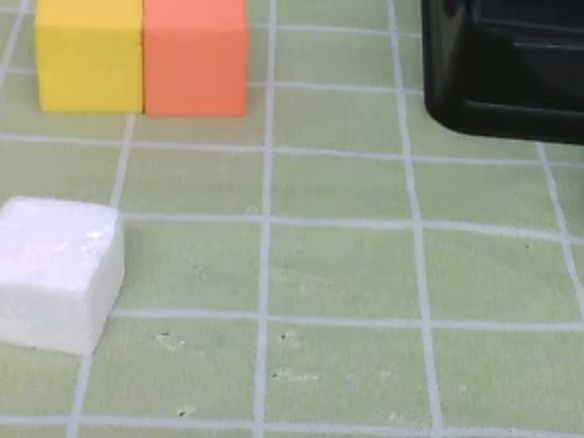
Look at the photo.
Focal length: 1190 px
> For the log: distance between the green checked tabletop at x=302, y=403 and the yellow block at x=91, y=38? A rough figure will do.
about 6 inches
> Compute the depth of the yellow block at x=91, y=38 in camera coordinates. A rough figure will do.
about 16 inches
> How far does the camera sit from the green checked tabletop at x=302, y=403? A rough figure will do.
about 13 inches
